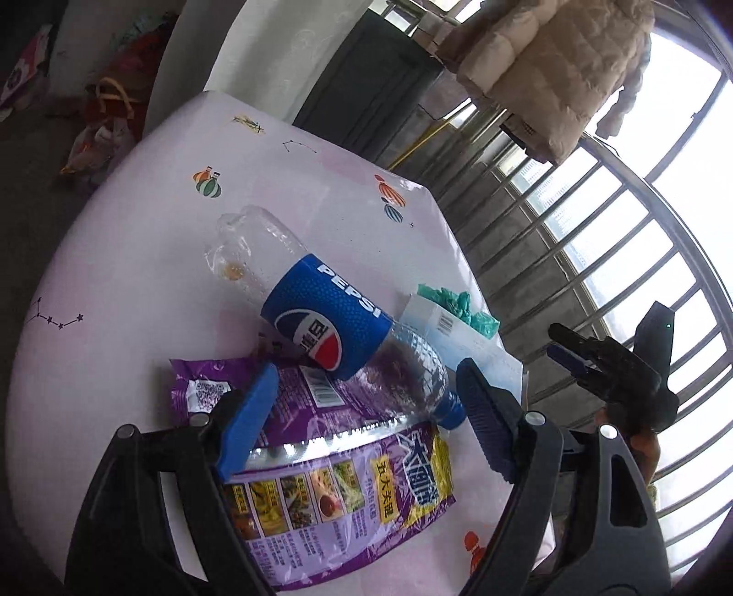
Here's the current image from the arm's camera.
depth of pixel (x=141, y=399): 125 millimetres.
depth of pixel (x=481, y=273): 1186 millimetres.
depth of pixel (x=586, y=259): 778 millimetres.
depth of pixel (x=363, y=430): 179 millimetres.
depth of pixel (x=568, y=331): 218 millimetres.
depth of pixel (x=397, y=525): 152 millimetres.
